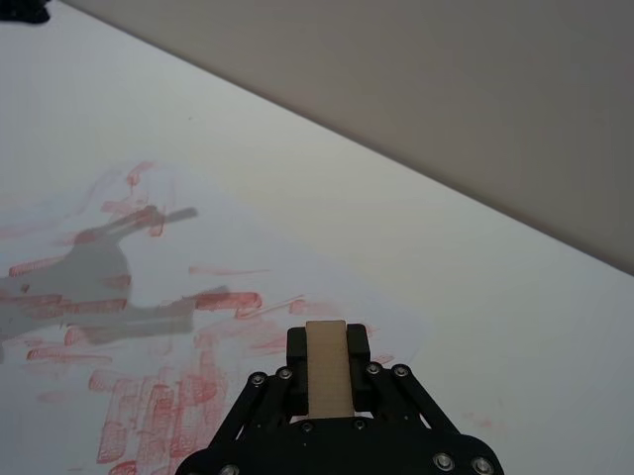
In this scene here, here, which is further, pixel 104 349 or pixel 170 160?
pixel 170 160

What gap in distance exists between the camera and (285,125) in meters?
0.412

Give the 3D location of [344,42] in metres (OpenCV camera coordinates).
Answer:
(0.027, -0.179, 0.354)

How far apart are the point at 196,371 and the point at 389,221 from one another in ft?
0.627

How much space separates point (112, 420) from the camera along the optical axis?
0.198m

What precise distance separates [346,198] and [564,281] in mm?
182

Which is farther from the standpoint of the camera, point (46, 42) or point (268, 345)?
point (46, 42)

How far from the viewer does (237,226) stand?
12.00 inches

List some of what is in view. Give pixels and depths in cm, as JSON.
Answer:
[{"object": "stamp", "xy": [328, 372], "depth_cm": 14.9}]

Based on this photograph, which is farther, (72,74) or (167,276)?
(72,74)

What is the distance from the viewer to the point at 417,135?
14.22 inches

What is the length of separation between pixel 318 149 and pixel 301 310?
188 millimetres

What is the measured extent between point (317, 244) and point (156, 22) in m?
0.413

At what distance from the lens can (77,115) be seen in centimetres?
39.0

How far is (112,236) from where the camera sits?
283 millimetres

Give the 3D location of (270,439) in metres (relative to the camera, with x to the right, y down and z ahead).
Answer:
(-0.012, 0.055, 0.105)

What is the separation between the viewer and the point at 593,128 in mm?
269

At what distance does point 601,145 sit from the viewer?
0.892 feet
